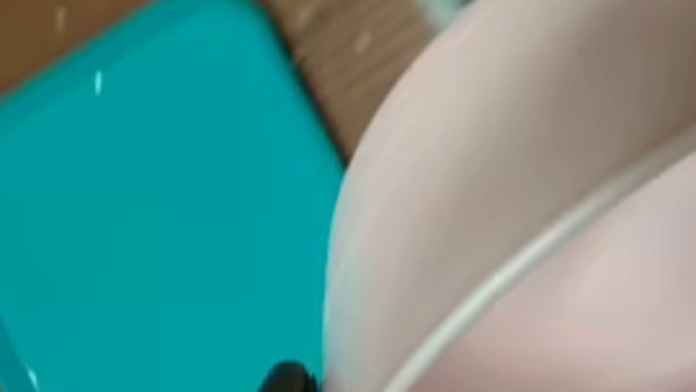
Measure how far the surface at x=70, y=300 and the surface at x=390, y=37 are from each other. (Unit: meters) About 0.280m
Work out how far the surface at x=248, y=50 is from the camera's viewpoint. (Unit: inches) About 17.9in
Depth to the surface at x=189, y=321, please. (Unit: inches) About 20.2in
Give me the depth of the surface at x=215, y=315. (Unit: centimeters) About 50.5cm
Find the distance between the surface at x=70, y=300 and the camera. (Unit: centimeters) About 54.9cm
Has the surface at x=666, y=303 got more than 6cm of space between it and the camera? Yes
